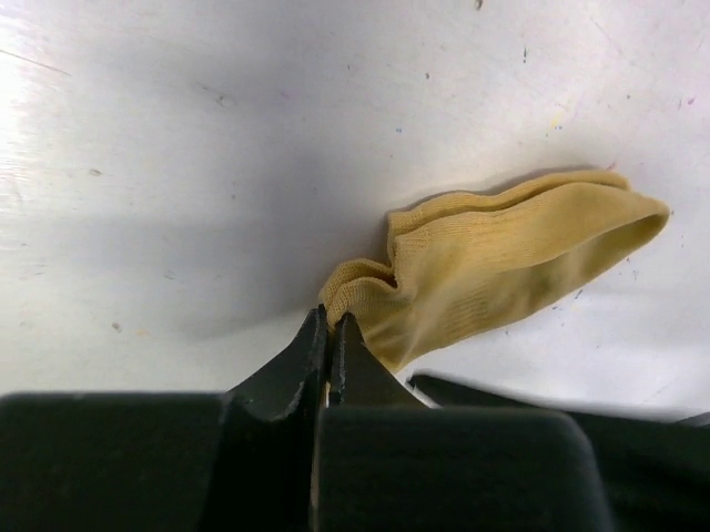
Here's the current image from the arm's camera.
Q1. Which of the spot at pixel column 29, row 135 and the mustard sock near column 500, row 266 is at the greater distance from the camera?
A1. the mustard sock near column 500, row 266

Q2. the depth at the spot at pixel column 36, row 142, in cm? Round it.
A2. 10 cm

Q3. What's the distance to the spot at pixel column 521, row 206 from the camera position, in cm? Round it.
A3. 16 cm

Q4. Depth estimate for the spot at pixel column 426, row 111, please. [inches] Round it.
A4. 5 in

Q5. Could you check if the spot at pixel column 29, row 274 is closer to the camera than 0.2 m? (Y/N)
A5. Y

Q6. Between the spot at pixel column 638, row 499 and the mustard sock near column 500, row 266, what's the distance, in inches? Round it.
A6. 3 in

